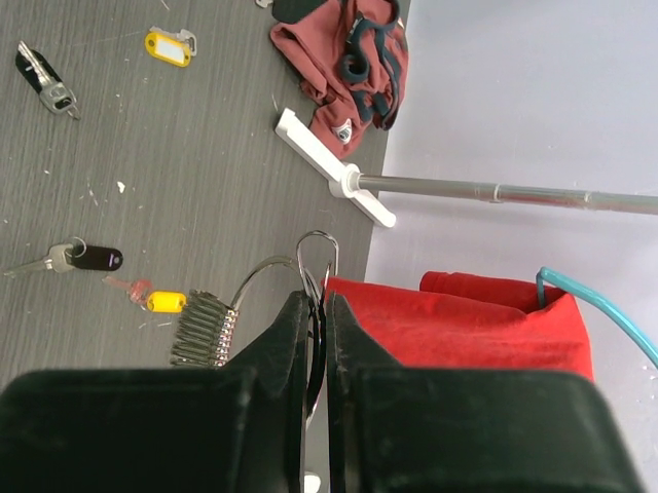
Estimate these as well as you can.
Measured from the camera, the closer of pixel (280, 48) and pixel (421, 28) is pixel (280, 48).
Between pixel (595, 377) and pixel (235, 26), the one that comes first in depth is pixel (235, 26).
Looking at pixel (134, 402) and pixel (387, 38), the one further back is pixel (387, 38).
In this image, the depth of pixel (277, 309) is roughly 0.591 m.
